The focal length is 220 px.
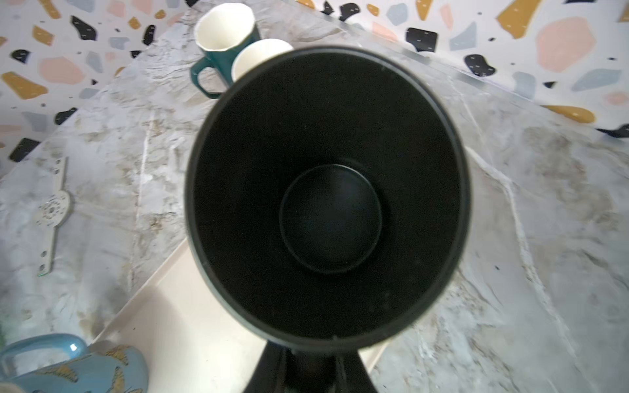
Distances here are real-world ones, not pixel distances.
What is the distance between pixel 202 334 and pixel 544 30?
1.828ft

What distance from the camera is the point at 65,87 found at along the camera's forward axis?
0.471 meters

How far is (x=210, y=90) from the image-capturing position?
415 millimetres

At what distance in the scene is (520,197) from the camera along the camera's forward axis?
10.92 inches

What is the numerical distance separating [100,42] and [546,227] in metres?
0.837

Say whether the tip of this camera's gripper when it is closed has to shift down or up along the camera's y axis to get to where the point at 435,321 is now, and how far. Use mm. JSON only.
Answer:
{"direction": "down", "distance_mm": 83}

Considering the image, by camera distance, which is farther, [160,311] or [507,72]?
[507,72]

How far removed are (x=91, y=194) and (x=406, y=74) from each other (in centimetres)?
50.5

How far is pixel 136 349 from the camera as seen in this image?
0.279 meters

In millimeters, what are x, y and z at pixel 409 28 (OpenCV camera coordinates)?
(173, -267, 380)

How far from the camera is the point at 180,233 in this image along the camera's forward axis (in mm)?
327

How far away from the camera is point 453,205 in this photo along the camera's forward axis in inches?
2.57

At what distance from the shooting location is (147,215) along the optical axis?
0.345 m

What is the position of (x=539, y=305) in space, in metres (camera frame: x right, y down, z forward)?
(0.250, 0.113, 0.240)

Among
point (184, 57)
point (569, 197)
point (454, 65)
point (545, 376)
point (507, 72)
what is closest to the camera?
point (545, 376)

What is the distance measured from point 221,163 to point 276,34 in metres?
0.459

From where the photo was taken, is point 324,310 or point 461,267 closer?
point 324,310

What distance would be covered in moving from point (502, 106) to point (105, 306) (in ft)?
2.050

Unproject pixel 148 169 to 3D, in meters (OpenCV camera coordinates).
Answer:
(-0.273, -0.039, 0.375)

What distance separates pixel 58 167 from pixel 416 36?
68.1 centimetres

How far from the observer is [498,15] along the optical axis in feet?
0.966

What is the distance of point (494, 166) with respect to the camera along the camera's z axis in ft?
0.967

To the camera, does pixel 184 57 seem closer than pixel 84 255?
No

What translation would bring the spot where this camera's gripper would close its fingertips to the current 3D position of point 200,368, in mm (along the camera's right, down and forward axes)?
(-128, 144, 169)

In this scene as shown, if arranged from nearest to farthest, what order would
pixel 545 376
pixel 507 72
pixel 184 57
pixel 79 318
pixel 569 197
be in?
pixel 545 376, pixel 569 197, pixel 79 318, pixel 507 72, pixel 184 57

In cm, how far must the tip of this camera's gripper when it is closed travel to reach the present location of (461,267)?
24.9

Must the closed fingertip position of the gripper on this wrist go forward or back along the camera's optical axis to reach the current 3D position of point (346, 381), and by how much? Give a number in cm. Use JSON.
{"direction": "back", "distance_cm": 3.6}
